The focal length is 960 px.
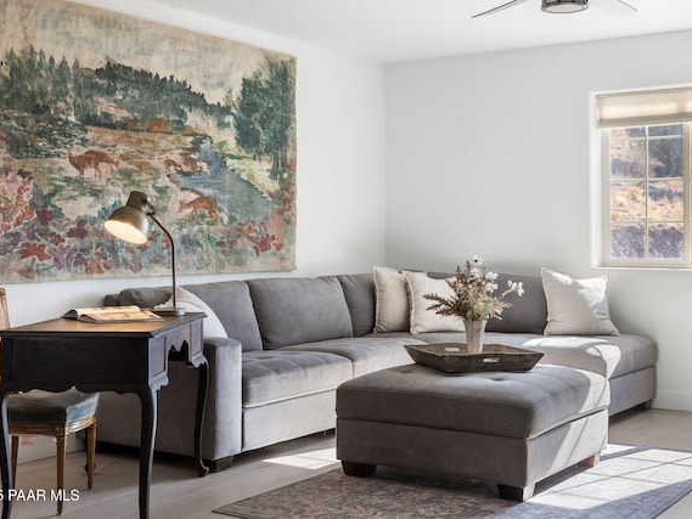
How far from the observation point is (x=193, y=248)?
5763 mm

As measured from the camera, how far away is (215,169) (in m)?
5.94

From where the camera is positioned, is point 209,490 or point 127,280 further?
point 127,280

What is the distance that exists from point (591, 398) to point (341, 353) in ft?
5.13

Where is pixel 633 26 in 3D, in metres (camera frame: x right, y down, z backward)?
(1.86, -1.51, -6.20)

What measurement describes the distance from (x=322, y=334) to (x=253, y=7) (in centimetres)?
207

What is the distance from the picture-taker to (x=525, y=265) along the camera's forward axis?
22.9ft

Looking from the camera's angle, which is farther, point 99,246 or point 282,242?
point 282,242

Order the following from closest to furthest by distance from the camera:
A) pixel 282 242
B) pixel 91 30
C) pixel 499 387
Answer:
pixel 499 387 < pixel 91 30 < pixel 282 242

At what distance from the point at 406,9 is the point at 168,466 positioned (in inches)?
119

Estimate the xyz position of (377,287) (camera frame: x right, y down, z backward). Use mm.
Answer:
(220, 195, -6660)

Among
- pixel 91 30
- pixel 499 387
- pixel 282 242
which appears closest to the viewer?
pixel 499 387

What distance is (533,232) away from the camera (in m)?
6.97

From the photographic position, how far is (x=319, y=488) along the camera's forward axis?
14.0 feet

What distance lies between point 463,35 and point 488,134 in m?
0.88

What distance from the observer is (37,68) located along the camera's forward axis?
4851mm

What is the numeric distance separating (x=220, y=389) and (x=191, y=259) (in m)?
1.38

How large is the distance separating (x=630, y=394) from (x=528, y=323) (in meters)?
0.86

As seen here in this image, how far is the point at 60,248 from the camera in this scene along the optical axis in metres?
4.97

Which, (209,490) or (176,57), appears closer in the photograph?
(209,490)

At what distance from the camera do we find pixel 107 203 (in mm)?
5225

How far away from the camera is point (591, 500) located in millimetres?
4045

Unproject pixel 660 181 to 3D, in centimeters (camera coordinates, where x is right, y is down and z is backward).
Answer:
(216, -53, -657)
